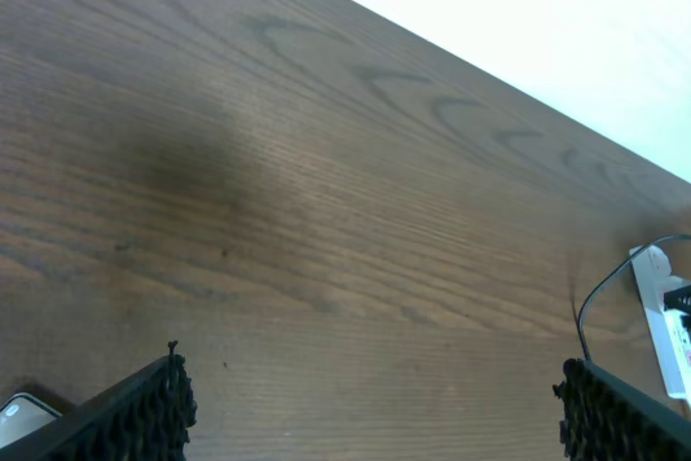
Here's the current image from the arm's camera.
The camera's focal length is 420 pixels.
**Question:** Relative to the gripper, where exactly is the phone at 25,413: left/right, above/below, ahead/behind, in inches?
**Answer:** 6.9 inches to the left, then 3.7 inches down, then 2.8 inches forward

